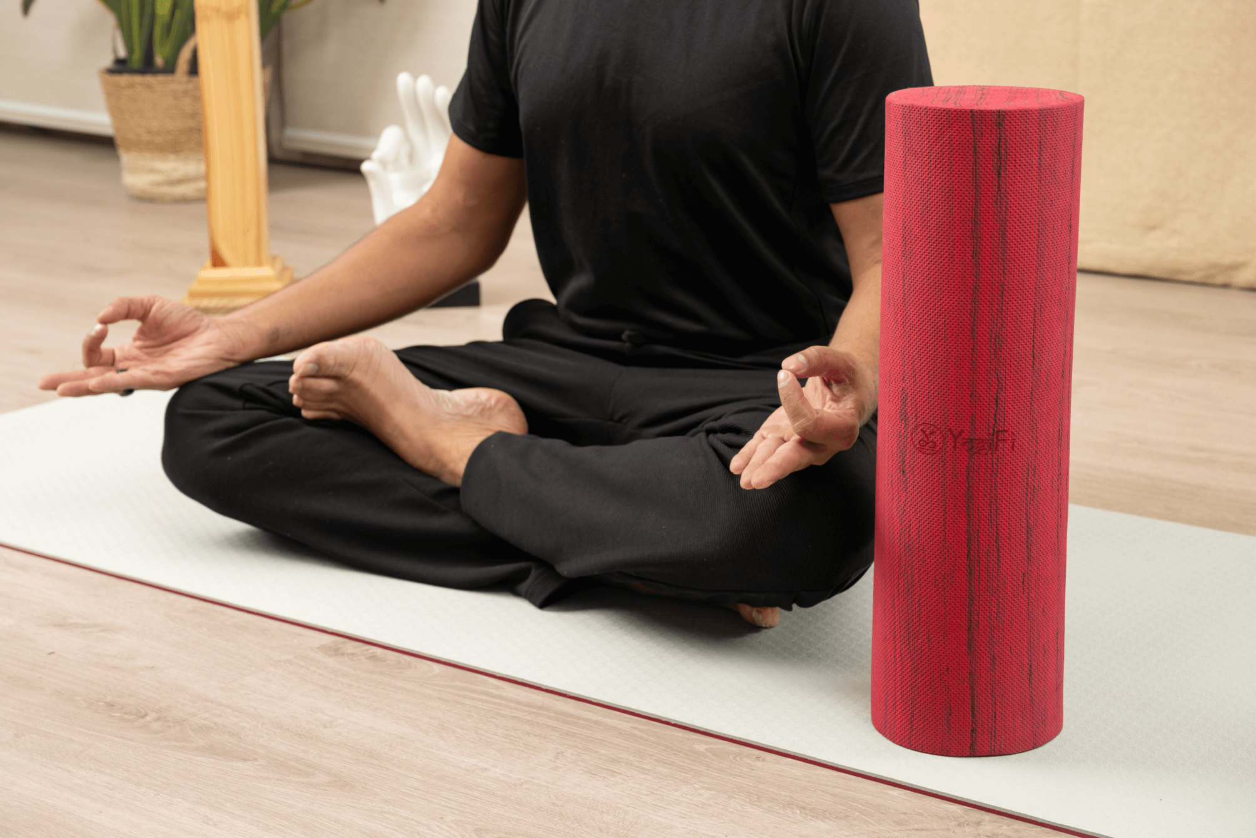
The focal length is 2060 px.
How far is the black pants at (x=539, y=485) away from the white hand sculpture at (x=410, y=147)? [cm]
Around 135.9cm.
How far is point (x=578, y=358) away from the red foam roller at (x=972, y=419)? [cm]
Around 48.9cm.
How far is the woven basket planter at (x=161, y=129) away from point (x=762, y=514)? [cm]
Around 231.1cm.
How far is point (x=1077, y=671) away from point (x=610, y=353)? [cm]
Around 49.7cm.
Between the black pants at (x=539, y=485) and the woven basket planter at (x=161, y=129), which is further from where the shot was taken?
The woven basket planter sits farther back.
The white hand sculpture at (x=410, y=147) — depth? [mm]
I'd say 2977mm.
